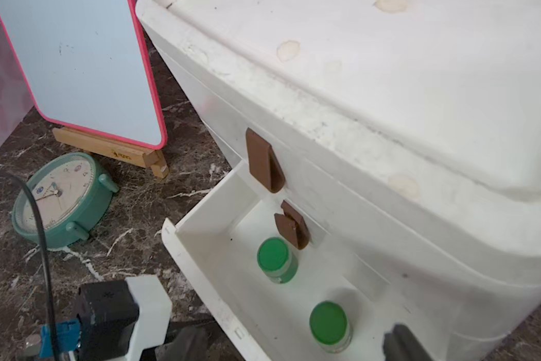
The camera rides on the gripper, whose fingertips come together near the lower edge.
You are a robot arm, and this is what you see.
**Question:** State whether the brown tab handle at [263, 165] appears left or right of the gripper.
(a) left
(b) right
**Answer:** (a)

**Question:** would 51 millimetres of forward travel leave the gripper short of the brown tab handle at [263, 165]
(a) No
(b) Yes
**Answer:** (b)

